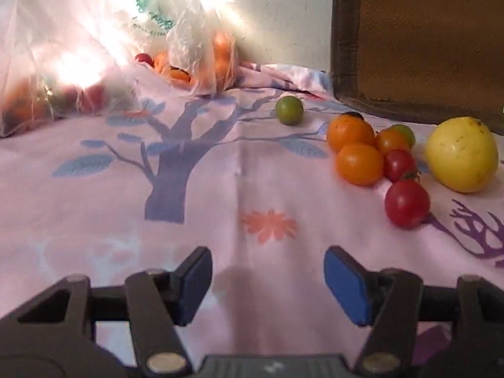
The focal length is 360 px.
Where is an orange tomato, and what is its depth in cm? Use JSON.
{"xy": [358, 162], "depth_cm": 25.1}
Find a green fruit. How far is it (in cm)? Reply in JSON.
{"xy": [288, 107], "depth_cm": 34.1}
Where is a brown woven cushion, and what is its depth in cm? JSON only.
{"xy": [444, 1], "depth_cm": 42.5}
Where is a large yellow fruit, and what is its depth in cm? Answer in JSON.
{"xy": [460, 151], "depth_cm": 24.8}
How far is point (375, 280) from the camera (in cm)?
10.4
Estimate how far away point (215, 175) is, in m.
0.246
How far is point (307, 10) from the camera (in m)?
0.450
